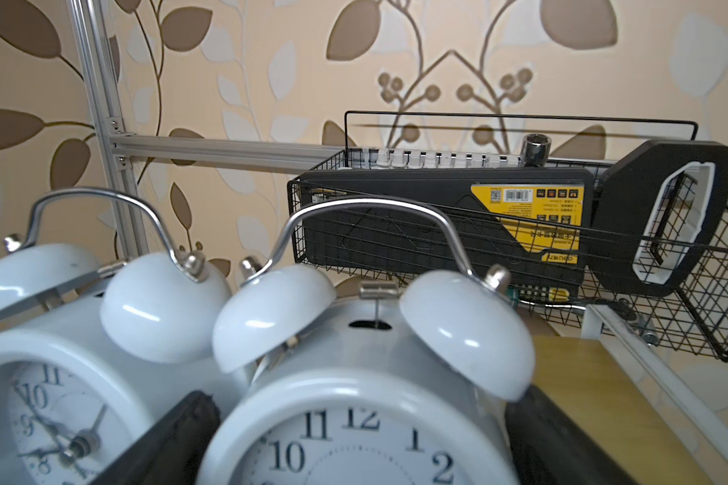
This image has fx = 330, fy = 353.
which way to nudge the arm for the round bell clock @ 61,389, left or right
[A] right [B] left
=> B
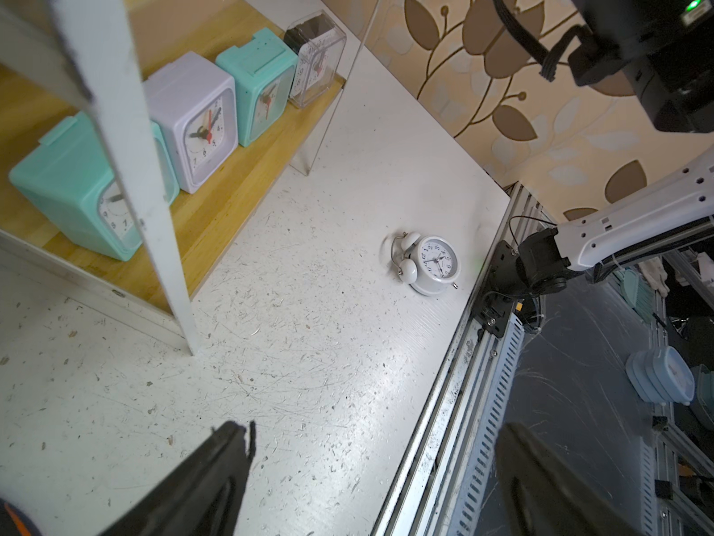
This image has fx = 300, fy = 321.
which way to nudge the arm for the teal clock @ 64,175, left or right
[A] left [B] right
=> A
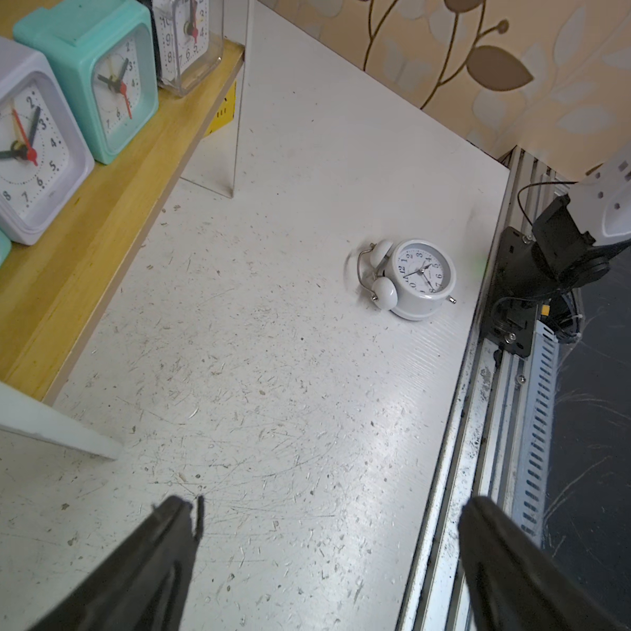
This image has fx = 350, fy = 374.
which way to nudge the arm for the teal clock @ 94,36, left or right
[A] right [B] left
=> B
